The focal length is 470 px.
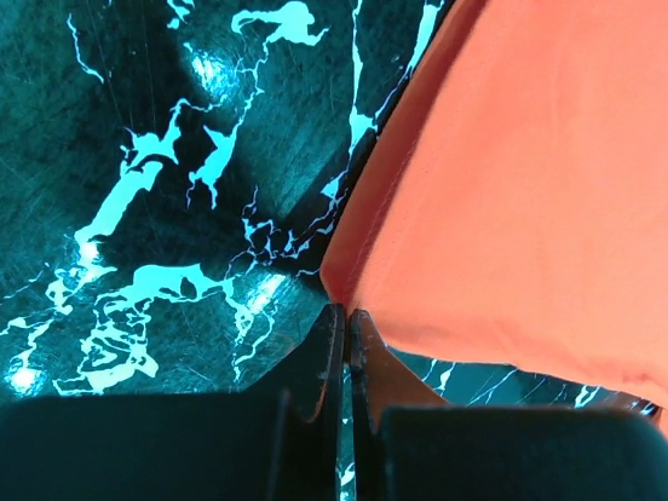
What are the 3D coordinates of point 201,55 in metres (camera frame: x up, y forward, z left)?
(0.046, 0.113, 0.031)

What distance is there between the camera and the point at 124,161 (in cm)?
11.8

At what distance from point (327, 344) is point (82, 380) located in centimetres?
8.3

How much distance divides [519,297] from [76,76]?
0.605 feet

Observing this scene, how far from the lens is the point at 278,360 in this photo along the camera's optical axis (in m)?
0.10

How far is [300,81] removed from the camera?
0.13 m

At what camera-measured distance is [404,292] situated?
0.18 metres

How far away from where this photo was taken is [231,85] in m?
0.12

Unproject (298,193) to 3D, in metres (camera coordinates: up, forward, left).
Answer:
(0.017, 0.142, 0.011)

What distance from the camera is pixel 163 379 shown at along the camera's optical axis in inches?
6.16

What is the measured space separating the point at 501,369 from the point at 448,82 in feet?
0.54

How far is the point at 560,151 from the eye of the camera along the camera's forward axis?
0.574 ft

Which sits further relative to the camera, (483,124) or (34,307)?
(483,124)

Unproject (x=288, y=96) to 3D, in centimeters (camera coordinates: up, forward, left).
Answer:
(4.1, 12.6, 1.2)

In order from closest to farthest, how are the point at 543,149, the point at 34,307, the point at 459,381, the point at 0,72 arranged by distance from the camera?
the point at 0,72 < the point at 34,307 < the point at 543,149 < the point at 459,381

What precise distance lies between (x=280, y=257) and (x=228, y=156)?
0.04 metres

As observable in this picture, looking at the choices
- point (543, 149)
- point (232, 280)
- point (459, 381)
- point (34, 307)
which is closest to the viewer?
point (34, 307)

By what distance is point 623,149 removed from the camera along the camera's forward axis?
0.19 meters

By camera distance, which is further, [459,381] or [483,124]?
[459,381]

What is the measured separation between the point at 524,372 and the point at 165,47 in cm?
23.6

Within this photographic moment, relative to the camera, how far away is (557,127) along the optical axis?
0.553 ft

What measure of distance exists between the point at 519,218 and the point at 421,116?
0.07 meters
